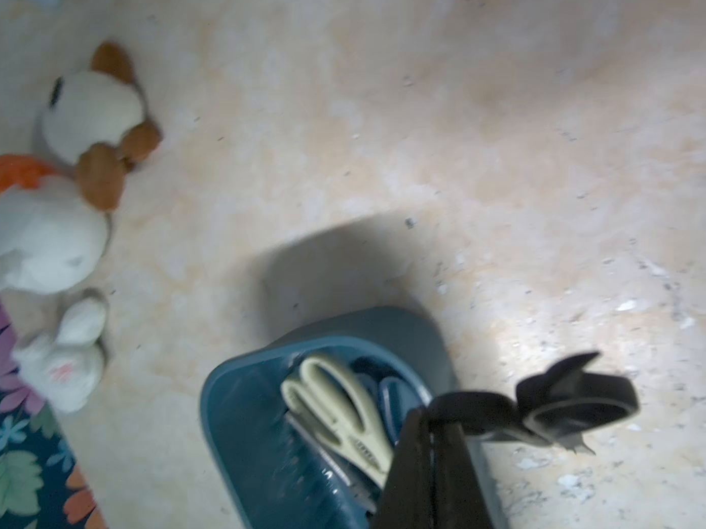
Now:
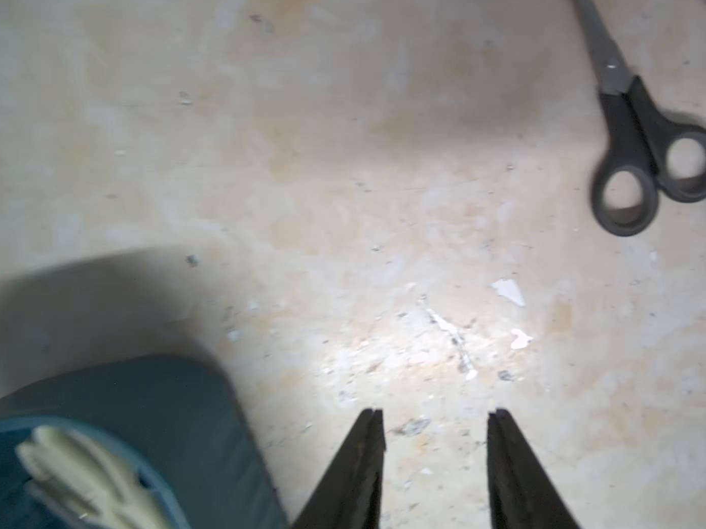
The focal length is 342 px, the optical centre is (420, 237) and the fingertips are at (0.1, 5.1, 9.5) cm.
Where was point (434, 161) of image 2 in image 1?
[645, 99]
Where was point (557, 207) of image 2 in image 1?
out of view
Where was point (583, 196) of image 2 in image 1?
out of view
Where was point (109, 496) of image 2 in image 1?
[350, 425]
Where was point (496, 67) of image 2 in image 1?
out of view
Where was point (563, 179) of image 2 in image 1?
out of view
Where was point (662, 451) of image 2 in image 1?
out of view
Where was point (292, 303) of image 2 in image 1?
[496, 256]
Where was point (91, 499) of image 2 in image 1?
[336, 430]
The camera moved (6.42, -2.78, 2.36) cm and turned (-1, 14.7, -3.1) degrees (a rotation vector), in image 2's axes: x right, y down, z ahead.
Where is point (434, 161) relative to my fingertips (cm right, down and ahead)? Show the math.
Match in image 1: (645, 99)
Lens distortion: small
With the camera's turn undone = (645, 99) rotated by (1, -14.7, 3.1) degrees = (542, 118)
Disparity in x = 542 - 434 = 108 px
Pixels from centre = 542 - 420 = 122 px
Depth = (focal length * move right - pixels from centre * move ahead) / disparity = (342 * 6.42 - 122 * 2.36) / 108 = (2195.64 - 287.92) / 108 = 1907.72 / 108 = 17.7 cm
Right of the camera ≈ 0.7 cm
Down from the camera ≈ -3.7 cm
Offset = (right, down, depth) - fingertips = (0.7, -3.7, 17.7) - (0.1, 5.1, 9.5) = (0.6, -8.8, 8.2) cm
Between the fingers? no
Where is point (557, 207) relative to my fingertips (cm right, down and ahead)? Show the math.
Match in image 1: out of view, so can't triangulate
Depth by eye ≈ 17.7 cm
Right of the camera = (x - centre x) * depth / focal length = (557 - 420) * 17.7 / 342 = 7.1 cm
Down from the camera = (y - centre y) * depth / focal length = (207 - 237) * 17.7 / 342 = -1.6 cm
Offset = (right, down, depth) - fingertips = (7.1, -1.6, 17.7) - (0.1, 5.1, 9.5) = (7.0, -6.7, 8.2) cm
Between the fingers? no
